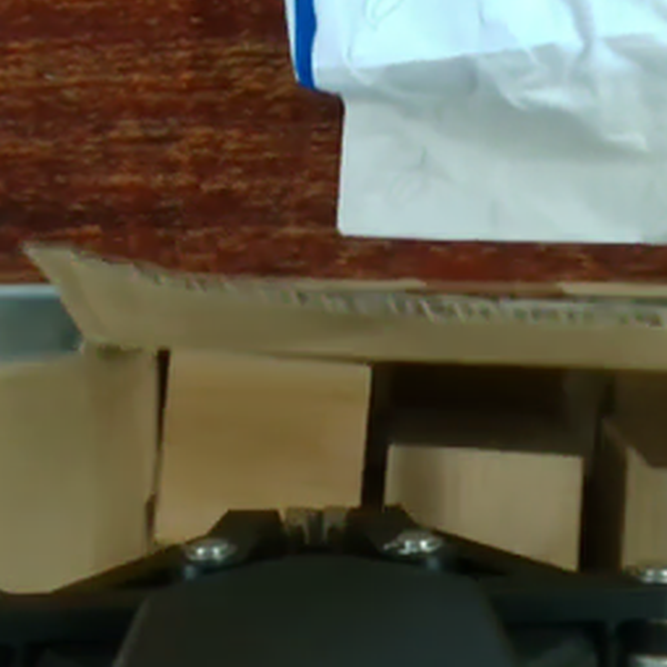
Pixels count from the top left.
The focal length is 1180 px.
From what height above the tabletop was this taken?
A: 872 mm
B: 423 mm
B
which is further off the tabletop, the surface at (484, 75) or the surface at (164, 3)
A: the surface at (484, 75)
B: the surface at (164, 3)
A
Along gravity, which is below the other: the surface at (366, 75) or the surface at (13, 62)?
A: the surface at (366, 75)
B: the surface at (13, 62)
B
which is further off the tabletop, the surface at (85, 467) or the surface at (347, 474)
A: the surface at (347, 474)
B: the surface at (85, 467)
B
